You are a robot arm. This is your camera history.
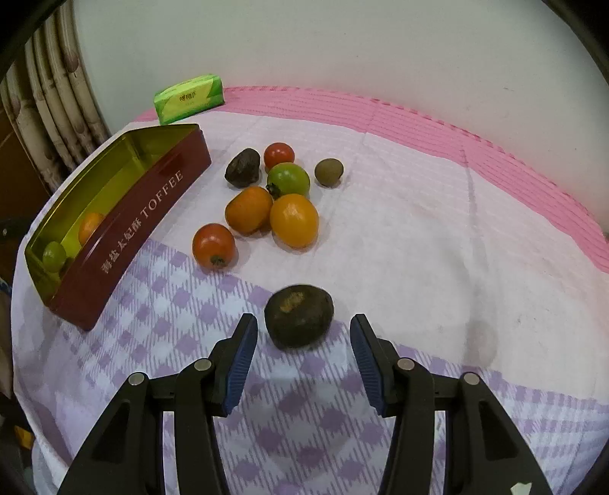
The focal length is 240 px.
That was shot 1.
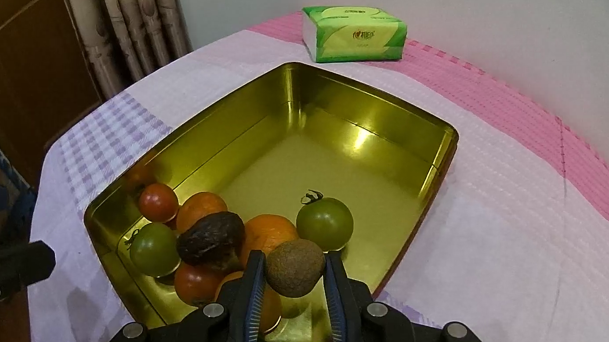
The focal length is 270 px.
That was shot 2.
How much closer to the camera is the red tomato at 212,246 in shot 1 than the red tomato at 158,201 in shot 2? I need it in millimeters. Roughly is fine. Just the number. 35
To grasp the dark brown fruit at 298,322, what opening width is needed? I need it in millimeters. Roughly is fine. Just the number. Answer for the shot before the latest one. 38
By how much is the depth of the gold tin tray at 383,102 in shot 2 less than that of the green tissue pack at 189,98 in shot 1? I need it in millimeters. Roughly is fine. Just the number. 105
